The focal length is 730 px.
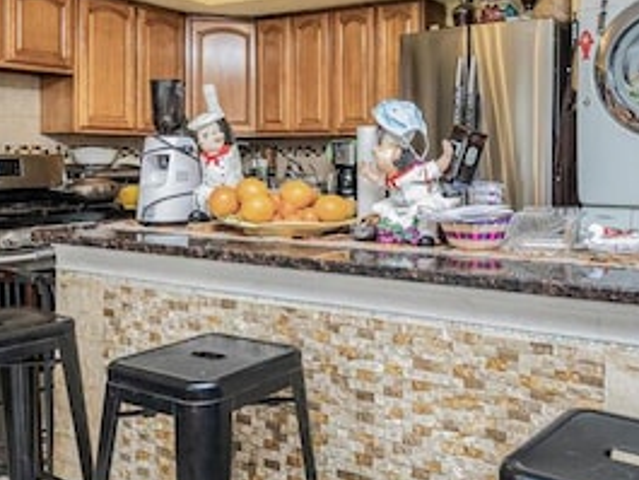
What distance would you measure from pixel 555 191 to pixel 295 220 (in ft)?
5.35

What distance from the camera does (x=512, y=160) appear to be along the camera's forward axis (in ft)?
10.7

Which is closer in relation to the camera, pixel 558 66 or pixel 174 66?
pixel 558 66

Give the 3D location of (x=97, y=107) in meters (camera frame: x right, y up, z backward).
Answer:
(-1.19, 0.75, -4.17)

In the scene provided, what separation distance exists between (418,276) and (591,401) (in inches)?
15.9

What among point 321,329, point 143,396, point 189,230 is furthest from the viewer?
point 189,230

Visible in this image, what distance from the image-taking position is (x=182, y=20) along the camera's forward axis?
15.0 ft

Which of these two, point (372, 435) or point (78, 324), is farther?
point (78, 324)

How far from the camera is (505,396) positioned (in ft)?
4.88

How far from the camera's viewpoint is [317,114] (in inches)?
175

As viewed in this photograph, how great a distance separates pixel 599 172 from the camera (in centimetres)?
295

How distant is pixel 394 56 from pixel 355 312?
8.70 ft

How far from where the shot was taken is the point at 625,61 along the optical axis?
2816mm

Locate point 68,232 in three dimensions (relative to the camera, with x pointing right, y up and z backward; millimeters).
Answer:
(-686, 32, -2178)

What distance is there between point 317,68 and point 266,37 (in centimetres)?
47

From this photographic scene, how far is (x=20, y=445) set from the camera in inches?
91.3

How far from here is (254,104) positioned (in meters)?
4.75

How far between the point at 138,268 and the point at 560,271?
1.23 metres

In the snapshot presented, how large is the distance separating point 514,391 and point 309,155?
3667 mm

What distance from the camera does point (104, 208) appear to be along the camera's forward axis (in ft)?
13.2

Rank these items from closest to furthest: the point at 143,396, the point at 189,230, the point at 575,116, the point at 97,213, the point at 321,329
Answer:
the point at 143,396 → the point at 321,329 → the point at 189,230 → the point at 575,116 → the point at 97,213

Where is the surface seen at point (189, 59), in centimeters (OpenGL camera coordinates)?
(-79, 114, -460)

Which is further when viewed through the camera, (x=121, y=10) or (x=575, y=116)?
(x=121, y=10)
